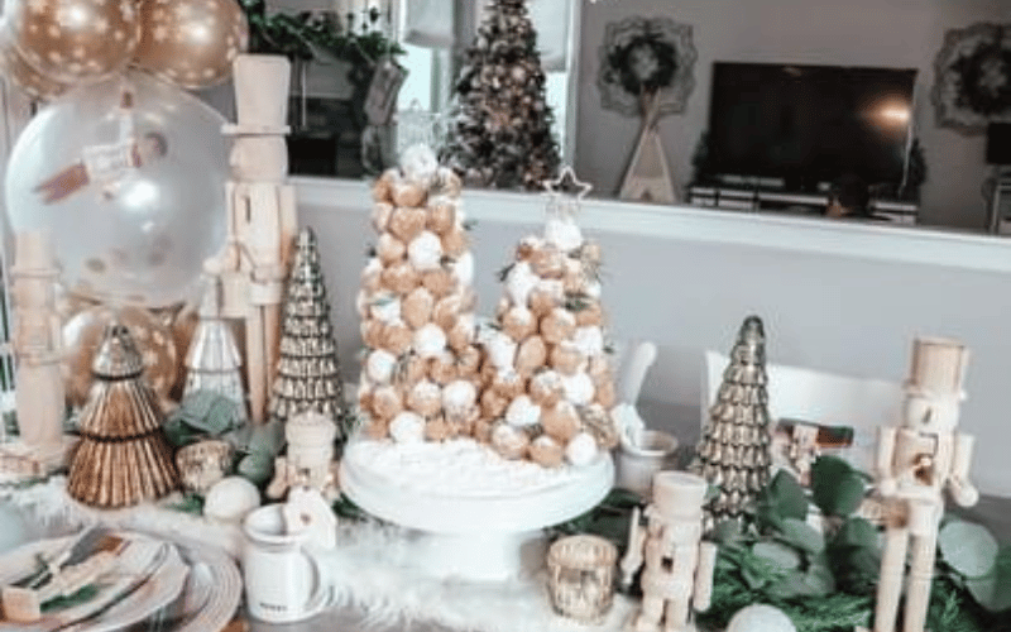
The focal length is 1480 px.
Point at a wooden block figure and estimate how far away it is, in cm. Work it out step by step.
Pixel: (259, 219)
Edges: (254, 421), (259, 54)
Size in pixels = sqrt((259 - 254)^2 + (421 - 54)^2) = 367 px
True size ≈ 53.5 cm
Depth = focal length * true size / size in pixels = 1480 * 53.5 / 367 = 215.7 cm
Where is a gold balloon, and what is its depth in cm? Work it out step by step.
Pixel: (142, 335)
Edges: (63, 349), (175, 348)
Size in pixels = sqrt((175 - 63)^2 + (349 - 348)^2) = 112 px
True size ≈ 17.6 cm
Depth = focal length * true size / size in pixels = 1480 * 17.6 / 112 = 232.6 cm
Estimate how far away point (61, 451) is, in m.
2.172
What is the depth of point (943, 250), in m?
3.165
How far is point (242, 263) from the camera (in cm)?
216.6
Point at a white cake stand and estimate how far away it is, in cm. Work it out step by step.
Pixel: (469, 502)
Edges: (340, 482), (595, 504)
Size in pixels = sqrt((595 - 340)^2 + (504 - 482)^2) = 256 px
True size ≈ 32.7 cm
Depth = focal length * true size / size in pixels = 1480 * 32.7 / 256 = 189.0 cm
